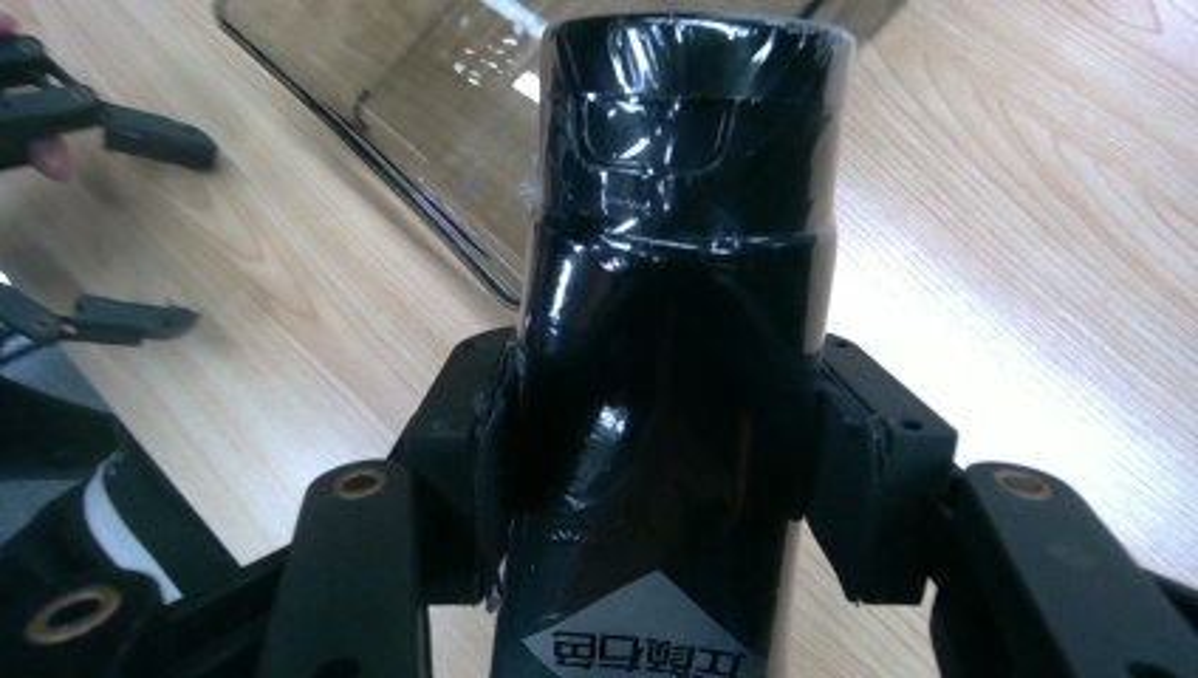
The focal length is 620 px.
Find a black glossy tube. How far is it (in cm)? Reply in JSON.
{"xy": [676, 309], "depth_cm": 7.0}
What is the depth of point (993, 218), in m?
0.215
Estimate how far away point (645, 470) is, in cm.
7.5
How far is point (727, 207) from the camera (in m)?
0.068
